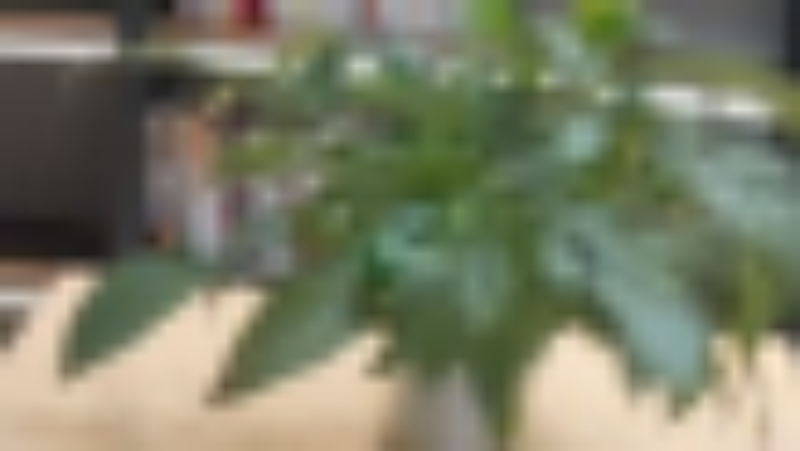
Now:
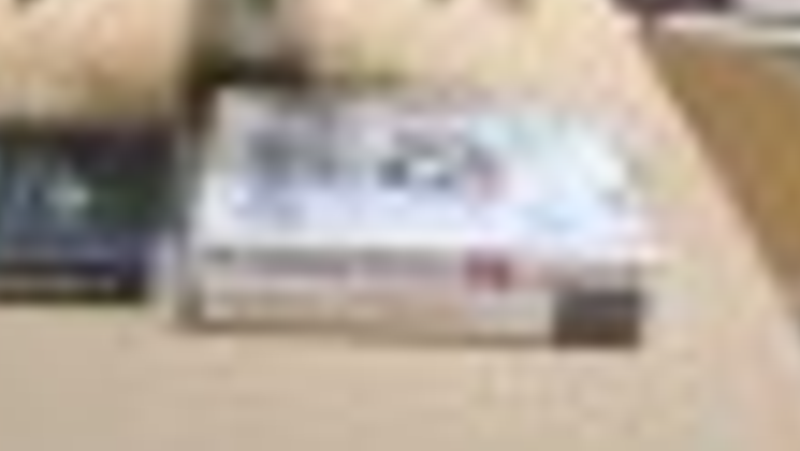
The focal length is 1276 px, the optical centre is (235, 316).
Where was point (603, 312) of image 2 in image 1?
out of view
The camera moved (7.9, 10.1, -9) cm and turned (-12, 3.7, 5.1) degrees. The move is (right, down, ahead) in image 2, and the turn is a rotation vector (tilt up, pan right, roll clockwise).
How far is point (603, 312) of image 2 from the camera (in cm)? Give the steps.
Same point in image 1: out of view, so can't triangulate
Estimated depth: about 70.8 cm
